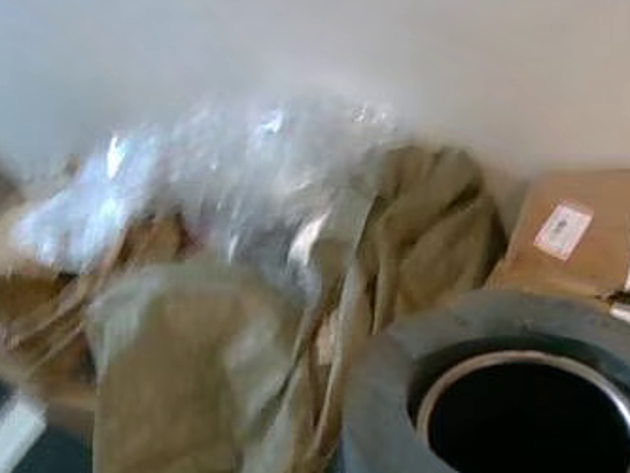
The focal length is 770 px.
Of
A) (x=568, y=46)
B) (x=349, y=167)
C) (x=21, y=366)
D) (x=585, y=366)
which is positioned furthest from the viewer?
(x=21, y=366)

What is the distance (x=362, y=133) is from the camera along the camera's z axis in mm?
995

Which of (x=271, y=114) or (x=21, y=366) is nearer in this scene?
(x=271, y=114)

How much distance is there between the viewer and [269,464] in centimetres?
80.3

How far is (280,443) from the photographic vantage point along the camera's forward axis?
0.806m

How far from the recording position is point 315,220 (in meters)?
0.910

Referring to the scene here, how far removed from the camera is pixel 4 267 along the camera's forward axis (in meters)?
1.203

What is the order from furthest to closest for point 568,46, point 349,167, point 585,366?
1. point 349,167
2. point 568,46
3. point 585,366

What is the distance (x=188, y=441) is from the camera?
86.6 cm

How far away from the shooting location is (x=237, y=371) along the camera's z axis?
0.890 meters

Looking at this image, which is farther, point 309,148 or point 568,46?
point 309,148

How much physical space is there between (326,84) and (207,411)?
45.6 cm

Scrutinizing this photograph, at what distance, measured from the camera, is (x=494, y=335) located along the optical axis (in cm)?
6.3

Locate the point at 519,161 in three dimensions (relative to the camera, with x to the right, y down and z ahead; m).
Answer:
(0.262, -0.096, 0.955)

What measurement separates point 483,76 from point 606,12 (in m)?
0.179

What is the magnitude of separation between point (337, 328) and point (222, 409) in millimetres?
171

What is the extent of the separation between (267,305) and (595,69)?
46.0 centimetres

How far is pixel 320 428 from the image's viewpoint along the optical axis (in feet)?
2.598

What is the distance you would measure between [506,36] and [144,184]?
0.601m

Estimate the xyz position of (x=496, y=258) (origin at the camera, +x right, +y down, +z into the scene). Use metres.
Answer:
(0.243, 0.028, 0.993)

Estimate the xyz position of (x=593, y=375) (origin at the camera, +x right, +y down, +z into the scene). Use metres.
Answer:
(0.024, 0.012, 0.062)

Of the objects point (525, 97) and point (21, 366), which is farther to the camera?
point (21, 366)

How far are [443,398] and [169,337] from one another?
85.1cm
